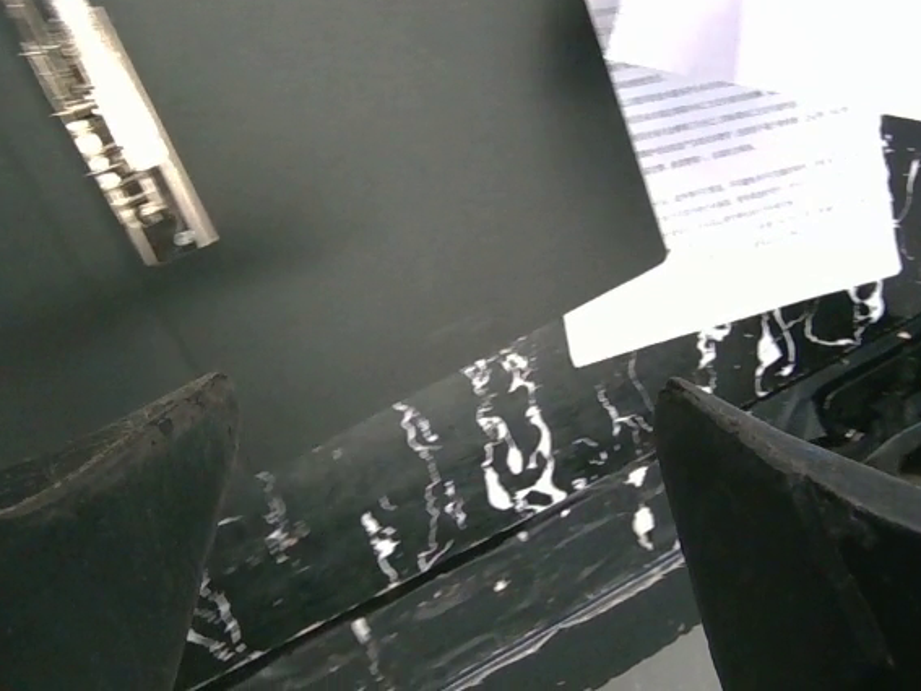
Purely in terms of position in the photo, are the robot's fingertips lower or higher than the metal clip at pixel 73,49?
In the photo, the robot's fingertips appear lower than the metal clip at pixel 73,49.
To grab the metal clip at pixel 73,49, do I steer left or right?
I'm going with left.
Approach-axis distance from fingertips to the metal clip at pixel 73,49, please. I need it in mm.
Something like 164 mm.
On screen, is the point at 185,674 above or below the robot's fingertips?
The point at 185,674 appears below the robot's fingertips in the photo.
